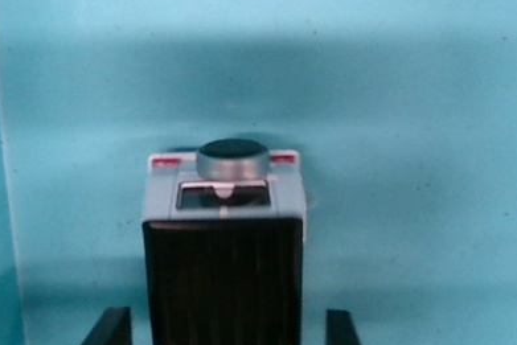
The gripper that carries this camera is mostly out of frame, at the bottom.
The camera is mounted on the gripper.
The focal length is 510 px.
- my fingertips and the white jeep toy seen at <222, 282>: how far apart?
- 2.8 cm.
